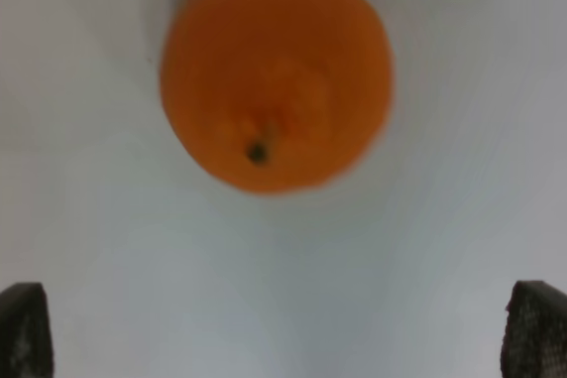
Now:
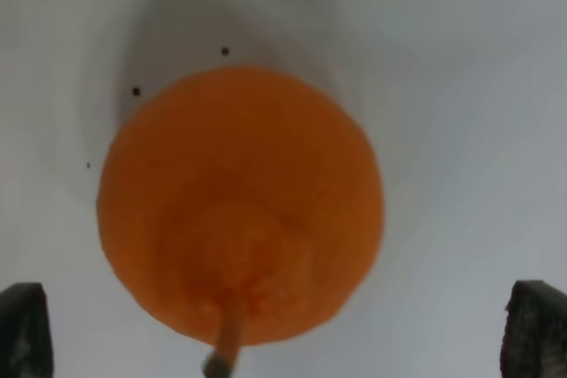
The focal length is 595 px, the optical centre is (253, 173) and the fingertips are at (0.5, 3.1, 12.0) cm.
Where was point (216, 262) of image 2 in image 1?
[255, 89]
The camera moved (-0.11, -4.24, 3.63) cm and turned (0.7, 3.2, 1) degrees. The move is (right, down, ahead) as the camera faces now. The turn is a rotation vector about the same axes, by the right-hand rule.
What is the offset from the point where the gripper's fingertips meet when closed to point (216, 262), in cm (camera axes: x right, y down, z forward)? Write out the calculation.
Match in image 1: (255, 89)
Lens distortion: small
With the camera's turn undone = (255, 89) rotated by (-0.7, -3.2, -1) degrees = (220, 97)
Parallax in y = 97 - 262 = -165 px
Pixels from centre = 97 - 173 = -76 px
Depth = (focal length · move down - pixels from centre · move ahead) / parallax = (595 · (-4.24) - (-76) · 3.63) / (-165) = (-2522.8 - (-275.88)) / (-165) = -2246.92 / (-165) = 13.6 cm
Right of the camera = (x - centre x) · depth / focal length = (216 - 253) · 13.6 / 595 = -0.8 cm
Down from the camera = (y - centre y) · depth / focal length = (262 - 173) · 13.6 / 595 = 2.0 cm
From the fingertips = (right, down, depth) - fingertips = (-0.8, 2.0, 13.6) - (0.5, 3.1, 12.0) = (-1.3, -1.1, 1.6) cm
Would the fingertips close on that exact spot? no
